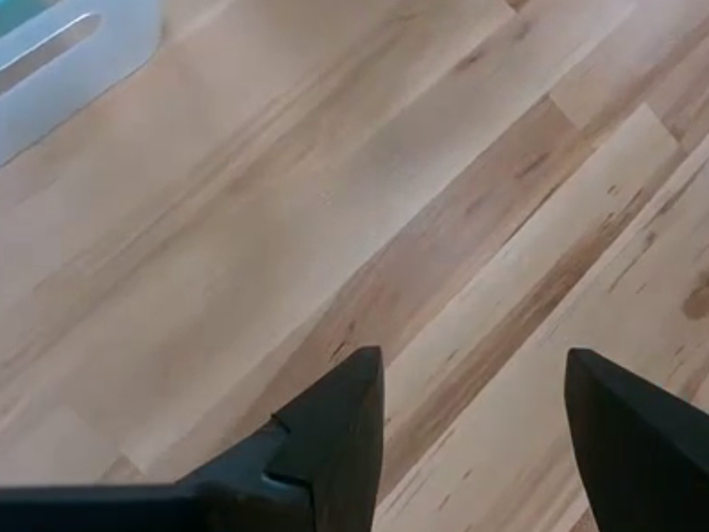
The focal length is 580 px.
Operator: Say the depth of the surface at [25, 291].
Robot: about 10.3 in
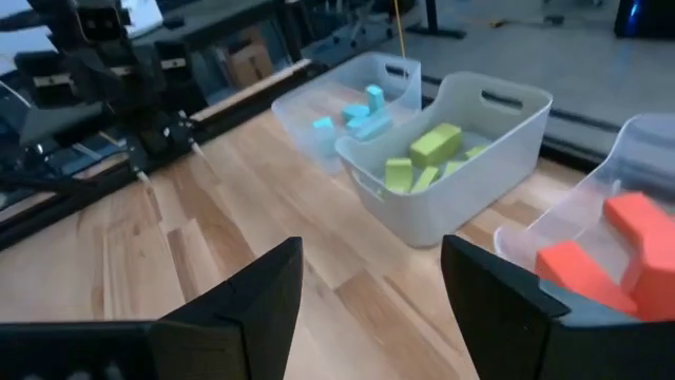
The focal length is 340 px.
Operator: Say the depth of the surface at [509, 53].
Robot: about 102.0 in
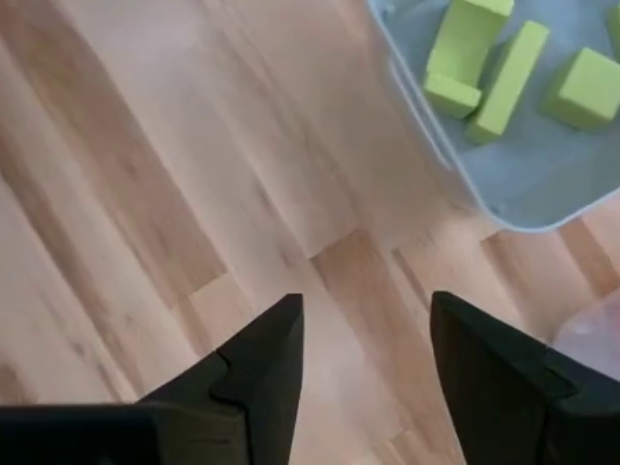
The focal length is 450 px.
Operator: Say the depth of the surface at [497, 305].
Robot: about 10.4 in
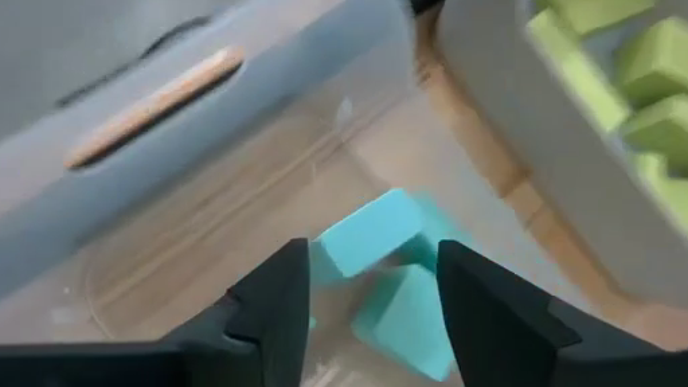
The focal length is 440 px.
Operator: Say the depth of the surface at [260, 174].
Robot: about 7.1 in
